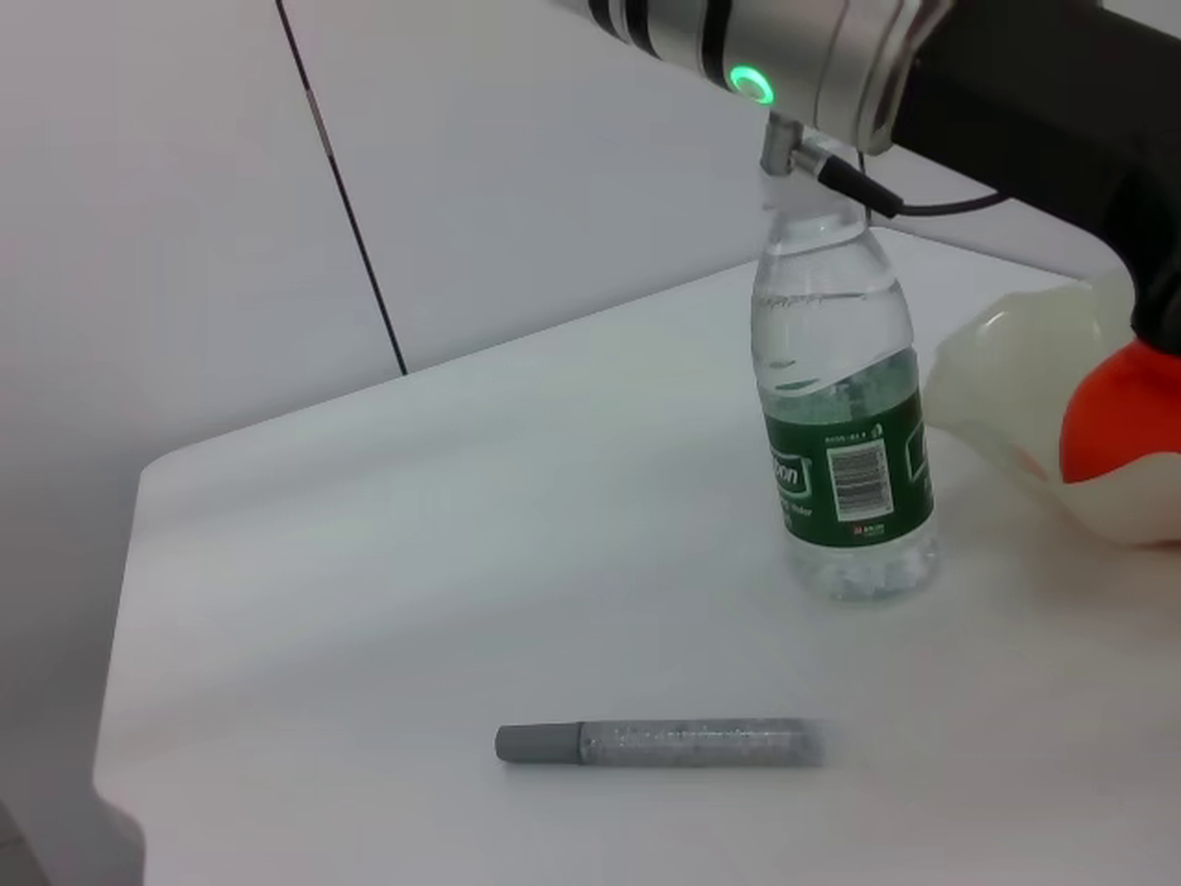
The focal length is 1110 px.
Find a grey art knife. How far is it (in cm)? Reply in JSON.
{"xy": [663, 741], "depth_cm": 37.9}
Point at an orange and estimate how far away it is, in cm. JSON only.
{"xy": [1124, 445], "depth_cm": 42.6}
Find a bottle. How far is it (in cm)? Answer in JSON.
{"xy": [840, 445], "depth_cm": 40.9}
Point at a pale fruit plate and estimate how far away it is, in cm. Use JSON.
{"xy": [1004, 381], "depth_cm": 52.0}
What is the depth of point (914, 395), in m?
0.414
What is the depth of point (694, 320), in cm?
80.7
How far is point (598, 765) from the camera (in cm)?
39.0
